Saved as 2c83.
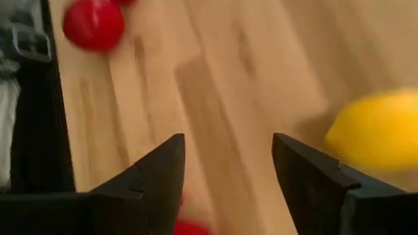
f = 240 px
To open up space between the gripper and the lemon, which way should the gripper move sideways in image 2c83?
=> left
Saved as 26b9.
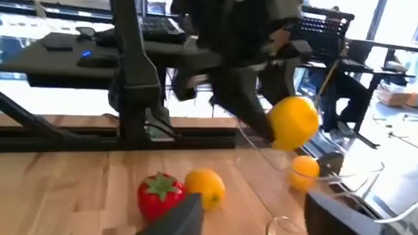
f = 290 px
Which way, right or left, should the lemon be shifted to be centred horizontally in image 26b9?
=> left
